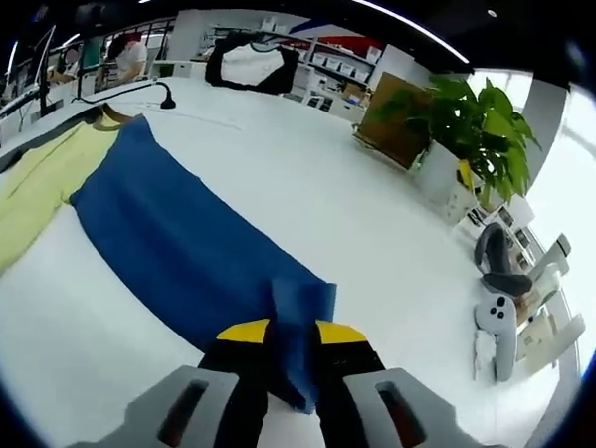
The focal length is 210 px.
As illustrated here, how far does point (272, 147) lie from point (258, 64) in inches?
32.62

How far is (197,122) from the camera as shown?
0.324 metres

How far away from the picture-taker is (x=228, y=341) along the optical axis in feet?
0.258

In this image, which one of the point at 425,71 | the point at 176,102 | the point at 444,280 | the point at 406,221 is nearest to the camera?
the point at 444,280

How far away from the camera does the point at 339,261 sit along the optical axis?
7.35 inches

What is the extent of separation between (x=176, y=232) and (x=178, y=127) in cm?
25.2

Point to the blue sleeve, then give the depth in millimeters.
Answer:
(174, 252), 131 millimeters

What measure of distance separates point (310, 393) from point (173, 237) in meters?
0.141

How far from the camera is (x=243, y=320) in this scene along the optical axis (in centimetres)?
11.8

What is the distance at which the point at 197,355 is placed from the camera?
0.092 meters

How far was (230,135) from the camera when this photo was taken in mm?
315

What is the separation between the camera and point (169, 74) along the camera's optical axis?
223.0 cm

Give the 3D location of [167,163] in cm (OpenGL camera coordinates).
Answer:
(-15.1, 7.1, -20.2)

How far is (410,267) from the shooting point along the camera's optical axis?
0.711ft

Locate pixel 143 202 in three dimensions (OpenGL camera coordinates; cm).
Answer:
(-13.7, 1.9, -14.9)

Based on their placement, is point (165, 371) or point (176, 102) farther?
point (176, 102)

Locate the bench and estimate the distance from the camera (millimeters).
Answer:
[304, 198], 243 millimeters

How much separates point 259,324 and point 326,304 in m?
0.057

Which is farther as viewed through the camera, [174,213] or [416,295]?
[416,295]
